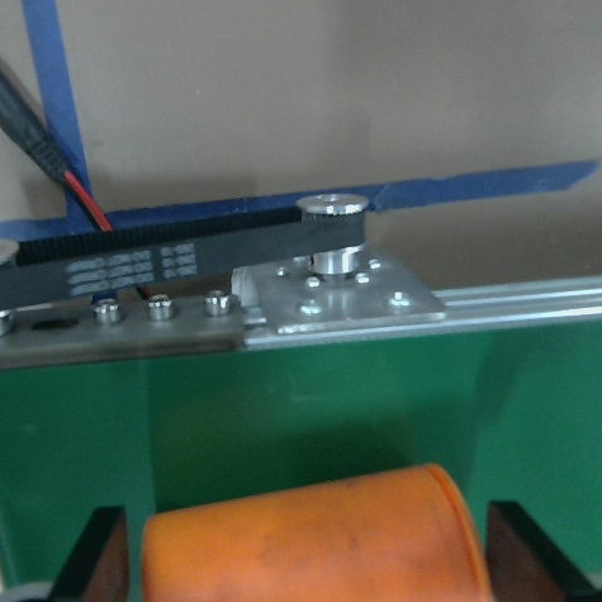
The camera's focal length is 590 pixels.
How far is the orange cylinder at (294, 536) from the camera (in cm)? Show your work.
Real span ≈ 8.3 cm
Edges: (145, 536), (475, 536)
Span in the image = 475 − 145 = 330 px
Distance from the camera = focal length × real span / span in the image = 590 × 8.3 / 330 = 14.8 cm
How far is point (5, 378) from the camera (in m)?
0.146
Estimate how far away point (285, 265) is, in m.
0.191
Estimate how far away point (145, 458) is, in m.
0.159
